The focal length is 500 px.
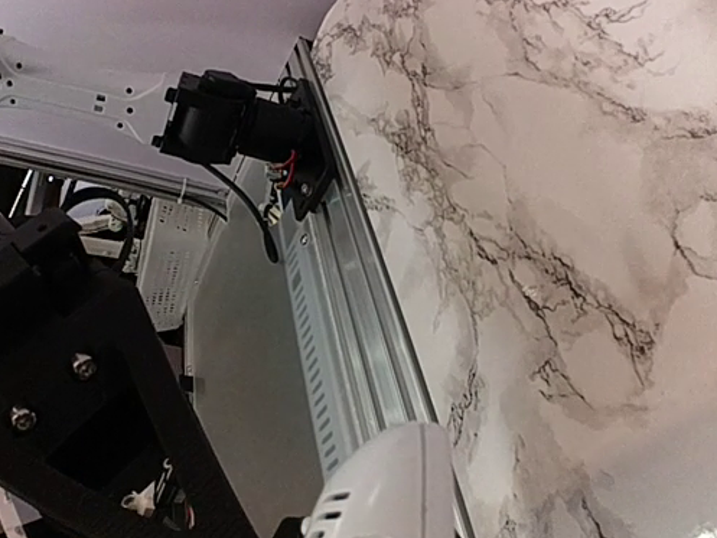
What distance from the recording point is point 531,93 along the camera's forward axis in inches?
9.43

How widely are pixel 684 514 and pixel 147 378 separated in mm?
174

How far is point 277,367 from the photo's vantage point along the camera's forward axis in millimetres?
461

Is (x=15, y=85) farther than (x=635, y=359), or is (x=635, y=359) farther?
(x=15, y=85)

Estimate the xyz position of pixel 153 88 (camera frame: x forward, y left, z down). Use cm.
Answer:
(39.9, 18.2, -16.2)

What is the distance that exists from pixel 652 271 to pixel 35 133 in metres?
0.786

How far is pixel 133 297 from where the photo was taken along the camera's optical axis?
0.399 feet

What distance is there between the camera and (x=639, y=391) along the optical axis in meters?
0.160

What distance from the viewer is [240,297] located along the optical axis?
61.2 centimetres

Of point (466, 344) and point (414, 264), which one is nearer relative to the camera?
point (466, 344)

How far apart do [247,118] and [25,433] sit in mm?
401

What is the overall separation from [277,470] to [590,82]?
0.386 m

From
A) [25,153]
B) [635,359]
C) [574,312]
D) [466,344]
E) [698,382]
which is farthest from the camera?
[25,153]

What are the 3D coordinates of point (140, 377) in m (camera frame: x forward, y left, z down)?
(0.110, 0.052, 0.026)

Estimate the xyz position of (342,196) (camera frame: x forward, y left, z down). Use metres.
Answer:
(0.415, 0.013, -0.060)

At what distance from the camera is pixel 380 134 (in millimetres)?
378

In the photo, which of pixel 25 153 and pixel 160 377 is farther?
pixel 25 153

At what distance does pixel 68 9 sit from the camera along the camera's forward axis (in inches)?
20.23

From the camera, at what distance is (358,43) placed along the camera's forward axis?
453 mm

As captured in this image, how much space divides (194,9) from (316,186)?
341 millimetres

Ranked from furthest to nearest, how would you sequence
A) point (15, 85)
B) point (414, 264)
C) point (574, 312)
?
point (15, 85), point (414, 264), point (574, 312)

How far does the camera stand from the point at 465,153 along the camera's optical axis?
0.920 feet
